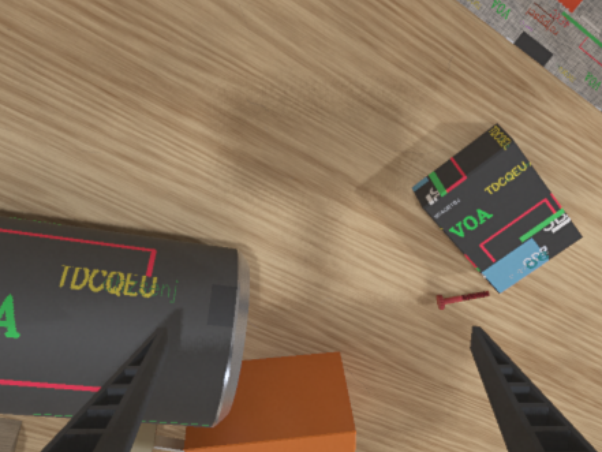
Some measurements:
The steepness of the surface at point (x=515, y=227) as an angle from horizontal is 0 degrees.
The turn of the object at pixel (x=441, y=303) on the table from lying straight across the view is 8 degrees.
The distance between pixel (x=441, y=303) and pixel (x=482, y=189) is 2.6 inches.
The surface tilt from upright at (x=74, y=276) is 24 degrees.
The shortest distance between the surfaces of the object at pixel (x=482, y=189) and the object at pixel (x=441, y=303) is 0.4 inches.
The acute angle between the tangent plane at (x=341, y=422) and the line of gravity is 0 degrees.
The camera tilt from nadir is 33 degrees.
